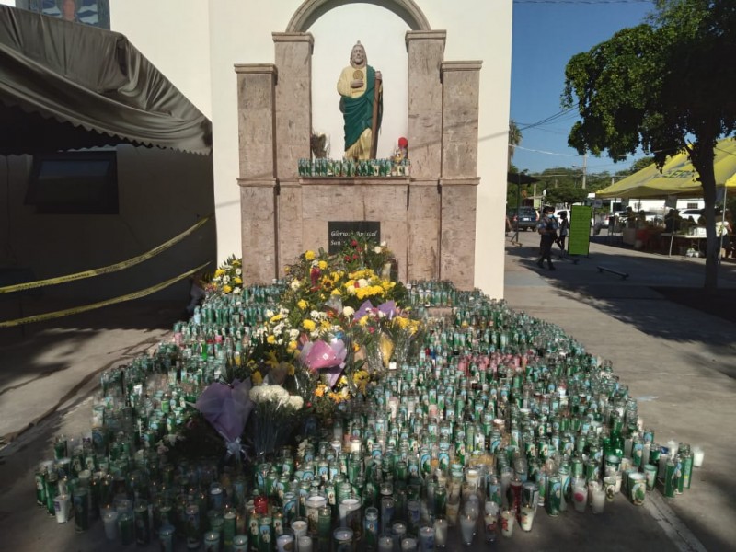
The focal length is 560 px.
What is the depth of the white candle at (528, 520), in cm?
300.6
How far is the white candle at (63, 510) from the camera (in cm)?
305.7
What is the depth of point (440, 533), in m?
2.820
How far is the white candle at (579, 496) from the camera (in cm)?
319.3
